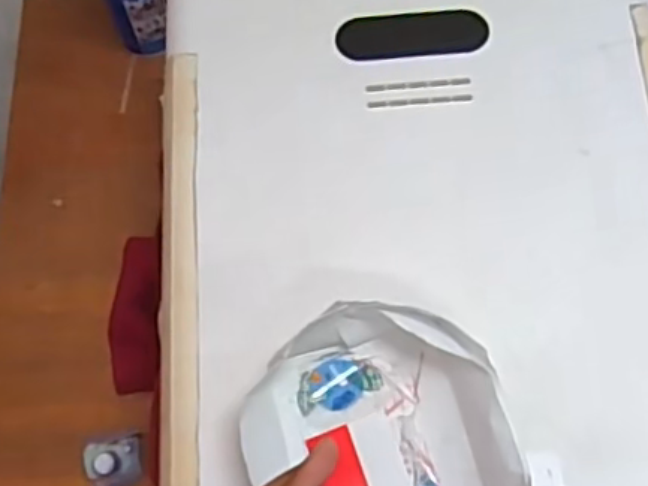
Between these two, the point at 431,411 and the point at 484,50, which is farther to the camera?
the point at 484,50

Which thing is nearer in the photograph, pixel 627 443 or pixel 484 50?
pixel 627 443

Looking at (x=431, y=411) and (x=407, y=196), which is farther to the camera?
(x=407, y=196)

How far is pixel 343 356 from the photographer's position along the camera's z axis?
57.9 cm

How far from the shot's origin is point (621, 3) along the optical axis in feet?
2.249

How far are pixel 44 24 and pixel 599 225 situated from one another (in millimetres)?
648

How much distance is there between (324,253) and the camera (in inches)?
24.55

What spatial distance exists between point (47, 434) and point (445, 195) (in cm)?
39.7

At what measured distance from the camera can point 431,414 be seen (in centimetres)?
55.2

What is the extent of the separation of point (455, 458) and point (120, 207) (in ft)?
1.425

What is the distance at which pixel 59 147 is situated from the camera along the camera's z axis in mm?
860

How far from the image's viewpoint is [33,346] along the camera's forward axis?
0.749m

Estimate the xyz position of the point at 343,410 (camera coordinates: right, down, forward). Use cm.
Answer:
(1.3, 11.4, 56.4)

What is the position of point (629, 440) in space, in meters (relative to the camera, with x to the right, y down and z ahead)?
(0.205, 0.133, 0.560)

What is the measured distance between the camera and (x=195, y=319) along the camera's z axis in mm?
597

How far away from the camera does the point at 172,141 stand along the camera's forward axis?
0.658 metres

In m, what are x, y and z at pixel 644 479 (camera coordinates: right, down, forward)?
(0.211, 0.156, 0.547)

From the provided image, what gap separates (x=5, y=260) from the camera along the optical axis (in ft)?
2.602

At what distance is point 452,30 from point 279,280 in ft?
0.825

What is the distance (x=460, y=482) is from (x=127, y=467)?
0.308m

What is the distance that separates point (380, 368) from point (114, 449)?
26.9cm
